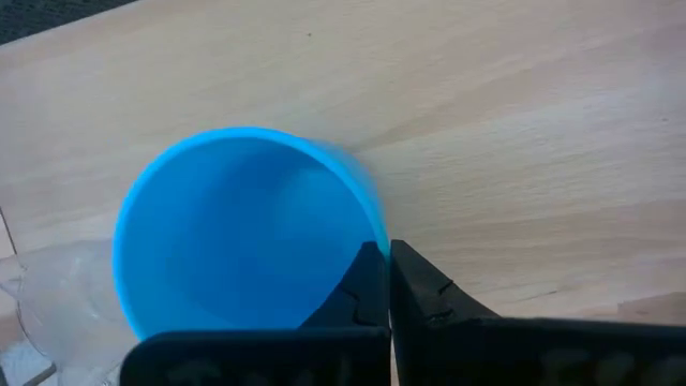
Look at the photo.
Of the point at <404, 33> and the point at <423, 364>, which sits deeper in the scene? The point at <404, 33>.
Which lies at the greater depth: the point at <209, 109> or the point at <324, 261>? The point at <209, 109>.
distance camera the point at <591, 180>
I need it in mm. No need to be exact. Around 172 mm.
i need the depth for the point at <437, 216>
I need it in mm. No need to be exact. Around 185 mm.
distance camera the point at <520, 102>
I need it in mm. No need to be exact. Around 172 mm.
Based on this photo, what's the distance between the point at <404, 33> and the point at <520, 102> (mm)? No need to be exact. Around 67 mm.
